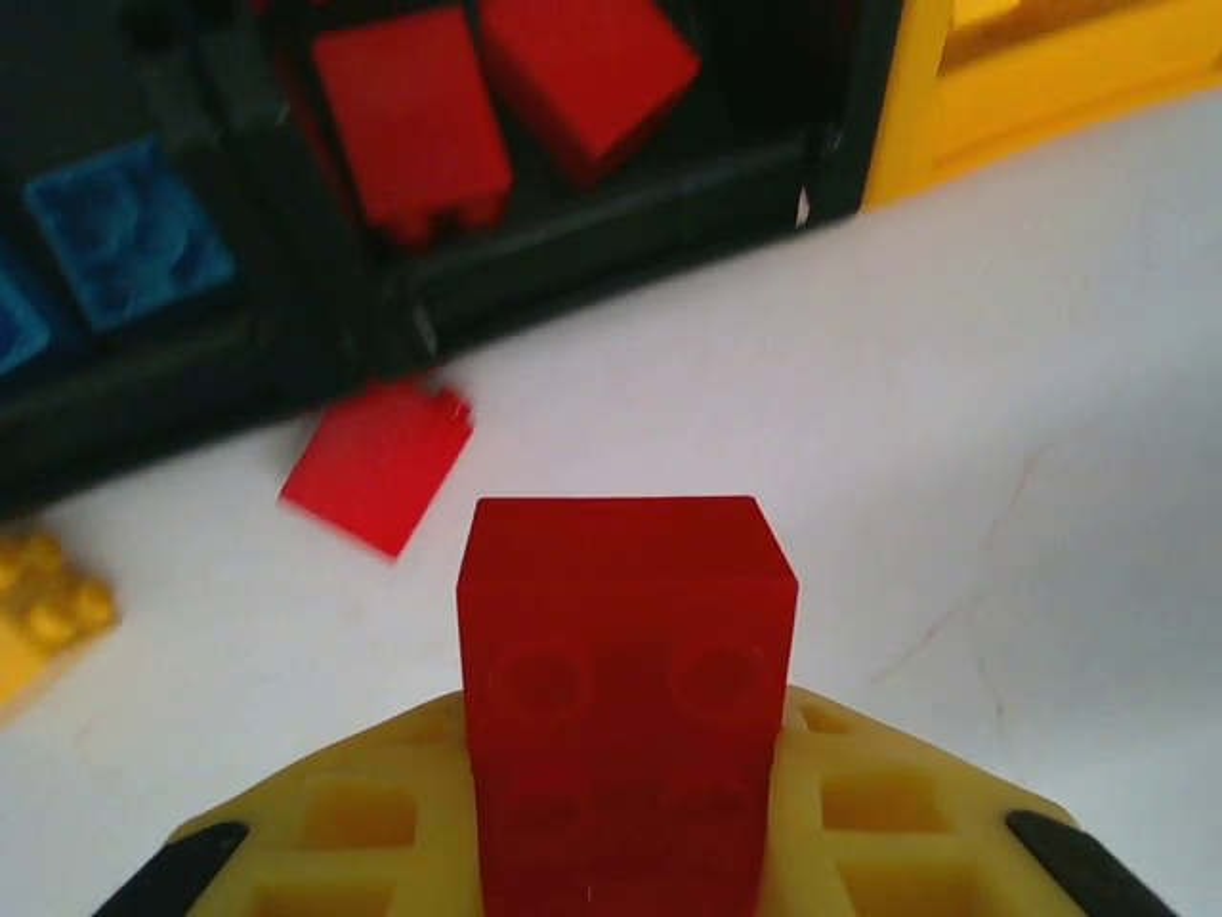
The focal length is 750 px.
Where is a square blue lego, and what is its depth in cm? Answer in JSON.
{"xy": [138, 247], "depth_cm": 16.2}
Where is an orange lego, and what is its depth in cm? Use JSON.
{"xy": [52, 606], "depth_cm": 16.0}
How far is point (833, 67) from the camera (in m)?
0.149
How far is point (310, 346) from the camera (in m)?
0.146
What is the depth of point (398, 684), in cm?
19.6
